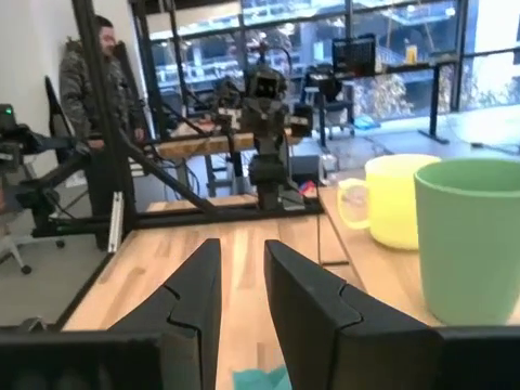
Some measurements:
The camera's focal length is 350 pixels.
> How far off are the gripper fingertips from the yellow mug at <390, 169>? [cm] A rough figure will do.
34 centimeters
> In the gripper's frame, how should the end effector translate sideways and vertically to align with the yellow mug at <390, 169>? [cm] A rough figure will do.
Right 18 centimeters and down 6 centimeters
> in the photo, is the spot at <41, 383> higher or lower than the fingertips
Lower
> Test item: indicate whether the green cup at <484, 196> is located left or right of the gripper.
Right
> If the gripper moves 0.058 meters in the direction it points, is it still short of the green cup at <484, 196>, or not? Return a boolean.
True
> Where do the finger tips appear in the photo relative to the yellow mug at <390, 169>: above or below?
Below
